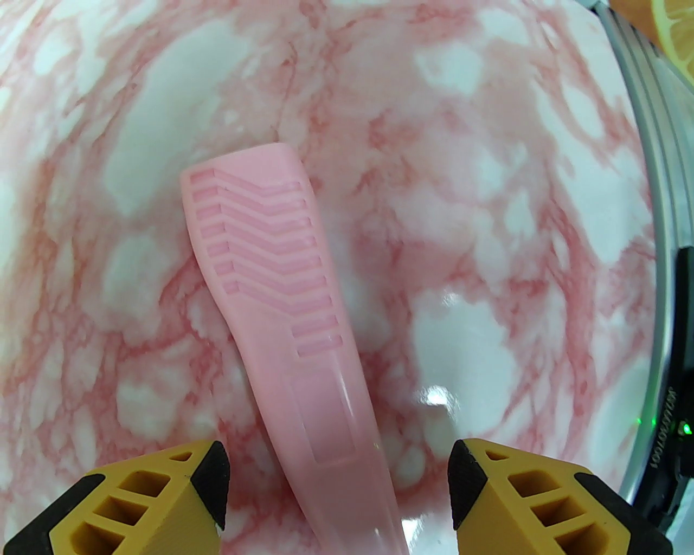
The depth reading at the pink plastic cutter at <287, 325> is 9.2 centimeters.
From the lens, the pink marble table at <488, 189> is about 11.5 centimeters away.
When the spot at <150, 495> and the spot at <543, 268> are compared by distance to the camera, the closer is the spot at <150, 495>.
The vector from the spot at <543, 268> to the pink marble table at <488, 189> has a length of 3.4 centimeters.
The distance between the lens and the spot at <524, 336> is 11.1 centimeters.
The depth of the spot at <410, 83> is 11.7 centimeters.
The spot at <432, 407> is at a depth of 10.4 centimeters.
